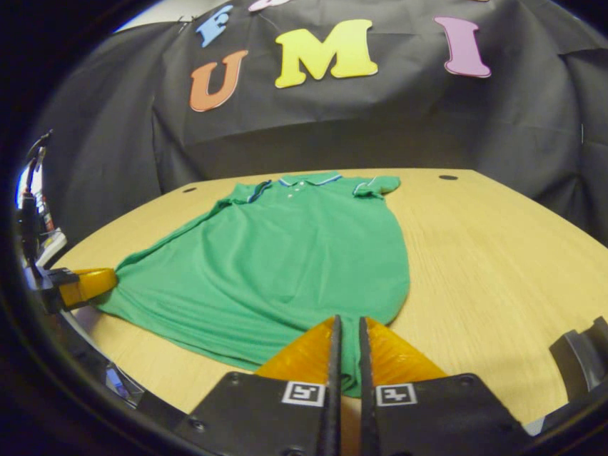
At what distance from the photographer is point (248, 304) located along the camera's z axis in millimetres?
190

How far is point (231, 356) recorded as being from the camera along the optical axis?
14.2 centimetres

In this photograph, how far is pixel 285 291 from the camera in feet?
0.68

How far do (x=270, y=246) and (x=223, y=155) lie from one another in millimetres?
682

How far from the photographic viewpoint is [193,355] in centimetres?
14.5

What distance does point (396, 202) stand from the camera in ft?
1.27

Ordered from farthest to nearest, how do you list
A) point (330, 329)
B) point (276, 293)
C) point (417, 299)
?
1. point (276, 293)
2. point (417, 299)
3. point (330, 329)

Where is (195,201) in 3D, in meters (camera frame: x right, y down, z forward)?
(-0.310, -0.081, 0.591)

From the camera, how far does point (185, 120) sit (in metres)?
0.79

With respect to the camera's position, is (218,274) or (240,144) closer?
(218,274)

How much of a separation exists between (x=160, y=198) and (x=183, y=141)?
0.30m

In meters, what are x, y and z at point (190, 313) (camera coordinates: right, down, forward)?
(-0.114, 0.090, 0.186)

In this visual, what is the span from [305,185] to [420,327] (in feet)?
1.50

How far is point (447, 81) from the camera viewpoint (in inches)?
17.33

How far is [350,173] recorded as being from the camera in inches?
26.47

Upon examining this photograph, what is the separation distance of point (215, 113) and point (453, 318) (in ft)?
3.19

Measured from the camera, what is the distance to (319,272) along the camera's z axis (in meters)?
0.22

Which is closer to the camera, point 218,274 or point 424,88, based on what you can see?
point 218,274

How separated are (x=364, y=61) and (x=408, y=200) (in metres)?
0.55

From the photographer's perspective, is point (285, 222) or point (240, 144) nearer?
point (285, 222)

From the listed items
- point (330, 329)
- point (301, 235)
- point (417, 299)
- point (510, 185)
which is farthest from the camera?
point (510, 185)

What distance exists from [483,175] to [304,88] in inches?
26.72

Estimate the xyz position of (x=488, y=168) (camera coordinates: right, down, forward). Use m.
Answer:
(0.578, -0.224, 0.533)
